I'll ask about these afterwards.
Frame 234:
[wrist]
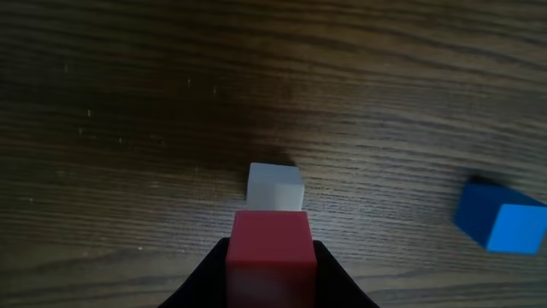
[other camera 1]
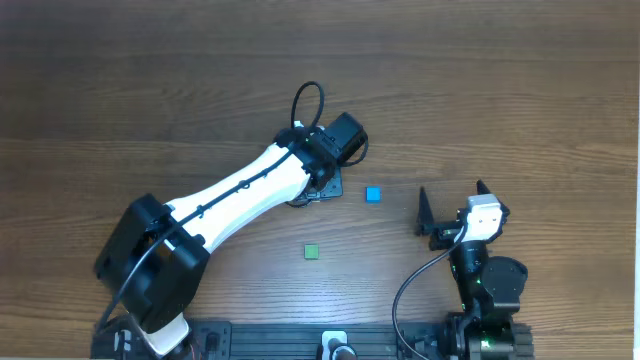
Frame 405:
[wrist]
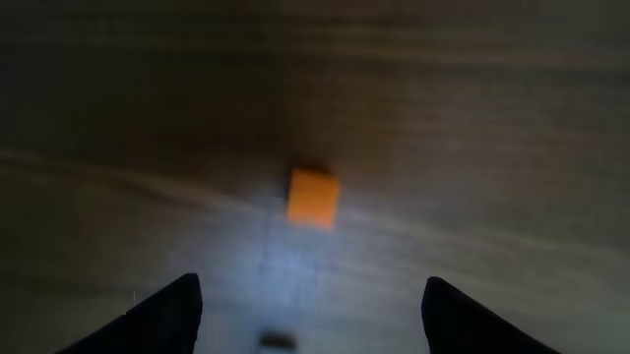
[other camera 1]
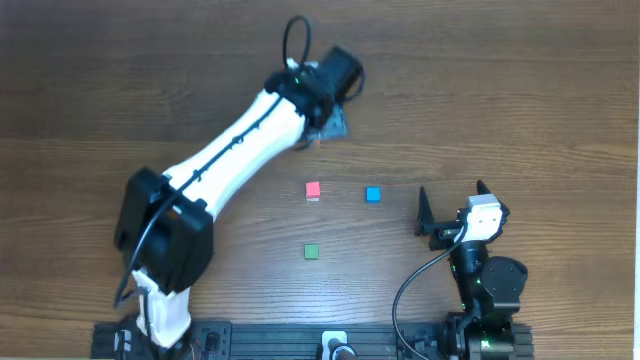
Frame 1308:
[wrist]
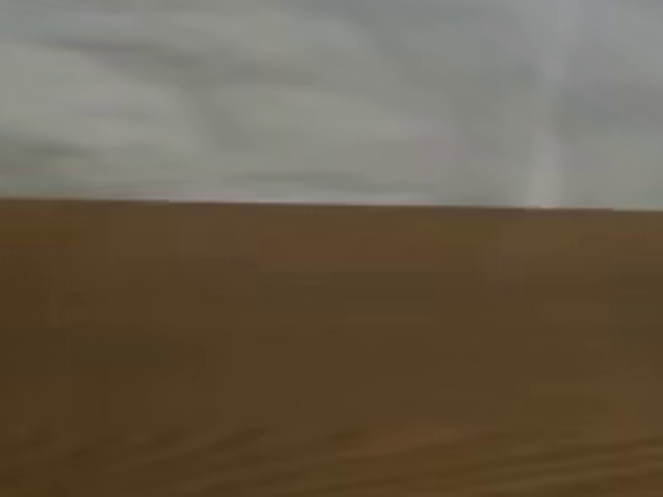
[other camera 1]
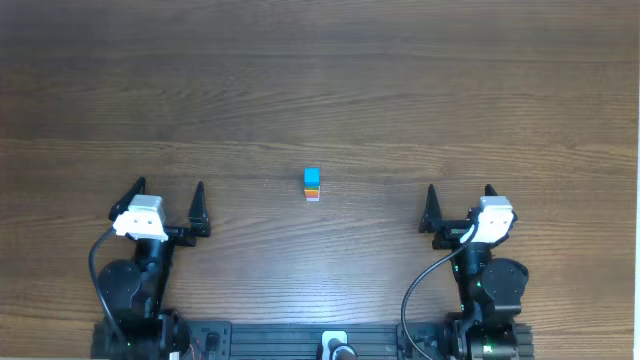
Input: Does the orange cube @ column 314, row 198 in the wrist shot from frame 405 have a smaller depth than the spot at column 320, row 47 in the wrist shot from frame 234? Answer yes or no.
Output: No.
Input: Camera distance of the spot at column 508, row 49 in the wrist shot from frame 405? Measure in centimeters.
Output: 19.7 centimetres.
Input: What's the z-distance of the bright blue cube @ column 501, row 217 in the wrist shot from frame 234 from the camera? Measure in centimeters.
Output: 13.2 centimetres.
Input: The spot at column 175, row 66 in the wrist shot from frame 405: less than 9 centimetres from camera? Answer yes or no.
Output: No.
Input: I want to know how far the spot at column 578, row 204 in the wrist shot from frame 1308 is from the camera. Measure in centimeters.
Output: 69.3 centimetres.
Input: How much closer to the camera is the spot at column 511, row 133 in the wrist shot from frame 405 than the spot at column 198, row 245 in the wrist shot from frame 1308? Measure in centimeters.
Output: 36.9 centimetres.
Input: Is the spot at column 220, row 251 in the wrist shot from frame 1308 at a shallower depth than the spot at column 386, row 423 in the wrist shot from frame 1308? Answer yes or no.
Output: No.
